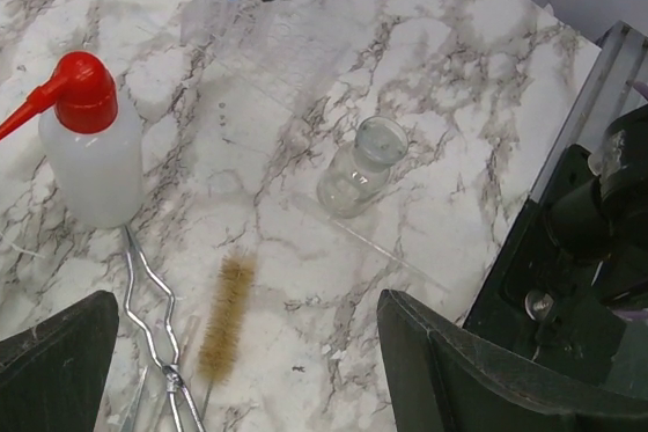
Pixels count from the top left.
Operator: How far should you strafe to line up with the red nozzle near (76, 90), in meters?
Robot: 0.091 m left.
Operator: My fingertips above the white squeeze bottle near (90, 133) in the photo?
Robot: No.
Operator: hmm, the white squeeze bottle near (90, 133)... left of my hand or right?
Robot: Left.
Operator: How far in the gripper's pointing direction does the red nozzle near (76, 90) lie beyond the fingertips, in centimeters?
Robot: Approximately 13.8 cm.
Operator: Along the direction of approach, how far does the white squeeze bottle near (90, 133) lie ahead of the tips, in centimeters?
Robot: Approximately 14.3 cm.
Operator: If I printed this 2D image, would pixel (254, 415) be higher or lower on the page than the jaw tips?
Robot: Lower.
